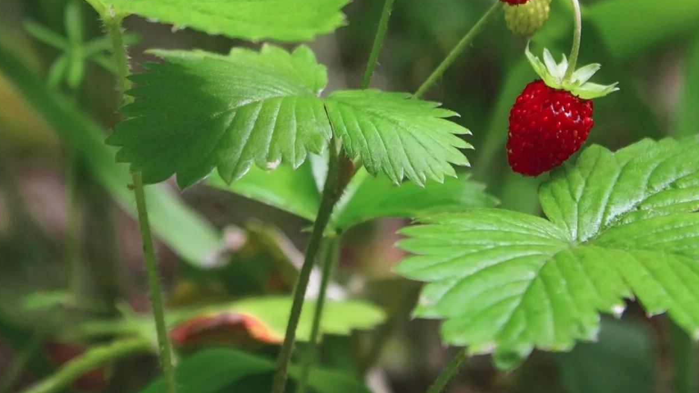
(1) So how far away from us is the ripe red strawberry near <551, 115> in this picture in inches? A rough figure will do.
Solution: 6
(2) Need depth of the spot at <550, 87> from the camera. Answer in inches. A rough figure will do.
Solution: 6
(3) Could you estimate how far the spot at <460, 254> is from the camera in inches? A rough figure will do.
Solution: 6
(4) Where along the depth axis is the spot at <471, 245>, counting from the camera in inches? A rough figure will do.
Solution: 6
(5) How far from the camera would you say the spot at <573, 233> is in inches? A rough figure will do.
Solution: 6
